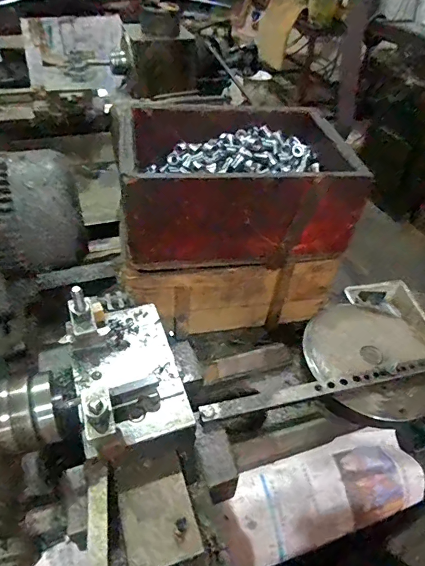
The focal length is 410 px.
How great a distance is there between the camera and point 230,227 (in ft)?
1.974

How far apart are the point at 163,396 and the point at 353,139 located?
253.9cm

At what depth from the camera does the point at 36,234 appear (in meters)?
0.611

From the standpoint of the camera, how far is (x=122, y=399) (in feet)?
1.406

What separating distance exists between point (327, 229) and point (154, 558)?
1.589 feet

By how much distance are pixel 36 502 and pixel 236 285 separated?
1.338 feet

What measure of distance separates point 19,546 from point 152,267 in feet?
1.219

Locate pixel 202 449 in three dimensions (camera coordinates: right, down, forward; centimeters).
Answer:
(-1.2, 18.8, 46.6)

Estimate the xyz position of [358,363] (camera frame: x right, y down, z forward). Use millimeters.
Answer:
(201, 111, 567)

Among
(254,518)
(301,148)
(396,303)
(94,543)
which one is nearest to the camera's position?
(94,543)

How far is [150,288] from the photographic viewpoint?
0.653m

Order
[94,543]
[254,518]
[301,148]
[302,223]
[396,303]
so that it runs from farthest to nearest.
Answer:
[396,303] > [301,148] > [302,223] > [254,518] > [94,543]

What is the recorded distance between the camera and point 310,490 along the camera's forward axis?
21.61 inches

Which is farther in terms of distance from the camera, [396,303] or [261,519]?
[396,303]

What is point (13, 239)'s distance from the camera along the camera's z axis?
1.957ft

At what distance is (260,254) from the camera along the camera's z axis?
649 mm

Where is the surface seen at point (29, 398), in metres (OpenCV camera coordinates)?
(-0.170, 0.108, 0.384)

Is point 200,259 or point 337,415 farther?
point 200,259

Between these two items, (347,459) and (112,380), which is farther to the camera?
(347,459)

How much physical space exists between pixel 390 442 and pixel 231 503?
254mm

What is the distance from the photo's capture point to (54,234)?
62.4 cm

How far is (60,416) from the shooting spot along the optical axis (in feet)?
1.324

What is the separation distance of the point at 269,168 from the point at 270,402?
1.234 feet
